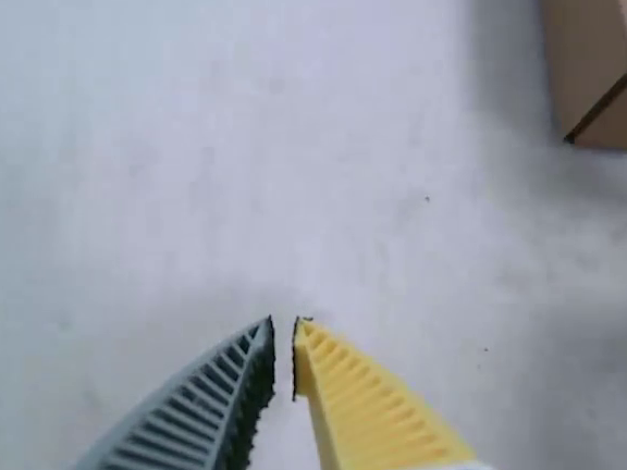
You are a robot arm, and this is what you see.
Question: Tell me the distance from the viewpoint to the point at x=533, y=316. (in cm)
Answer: The point at x=533, y=316 is at a depth of 18.1 cm.

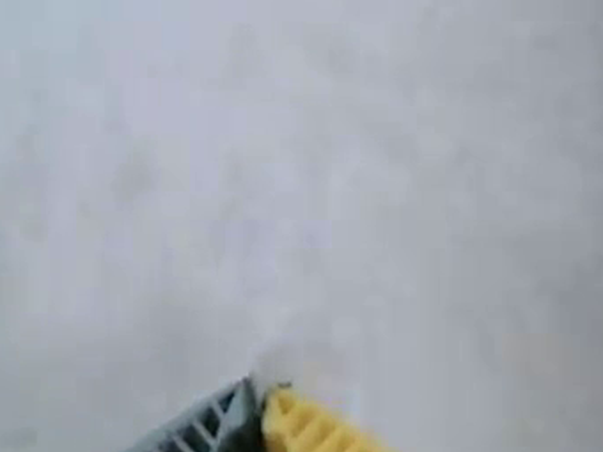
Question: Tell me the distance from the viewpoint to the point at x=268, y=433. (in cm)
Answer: The point at x=268, y=433 is at a depth of 12.0 cm.

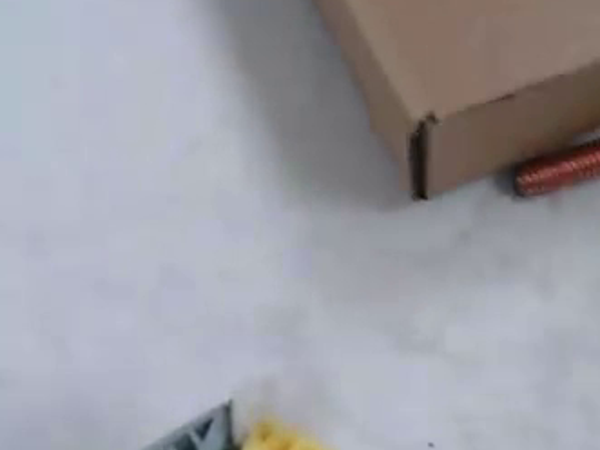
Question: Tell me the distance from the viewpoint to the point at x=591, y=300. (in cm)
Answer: The point at x=591, y=300 is at a depth of 20.2 cm.

